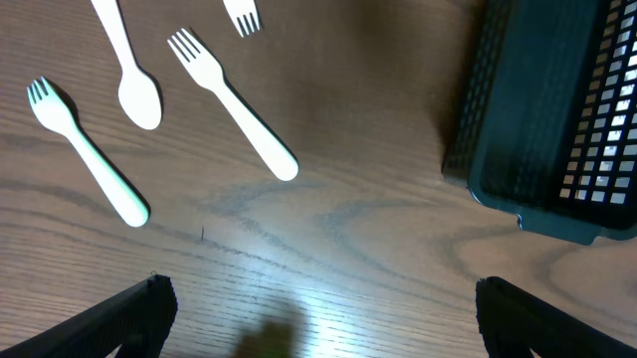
Centering the tool tip on the fork near (54, 115) calls for a sideways translation of 23.5 centimetres to the left.
The horizontal and vertical correction to target the spoon near (140, 102) is 16.1 centimetres to the left and 0.7 centimetres up.
Compared with the fingertips, the black basket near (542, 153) sits off to the side by 20.6 centimetres to the right.
